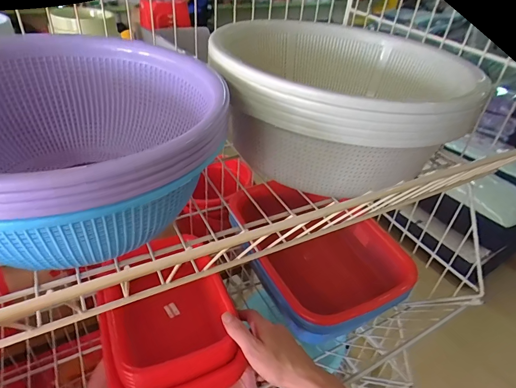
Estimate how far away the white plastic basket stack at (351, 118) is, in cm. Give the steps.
Opposite edges: (208, 45), (492, 91)
Real size ~ 37.8 cm
Size in pixels = sqrt((492 - 208)**2 + (91 - 45)**2) = 288 px
Focal length ~ 350 px
Depth = focal length * real size / size in pixels = 350 * 37.8 / 288 = 45.9 cm
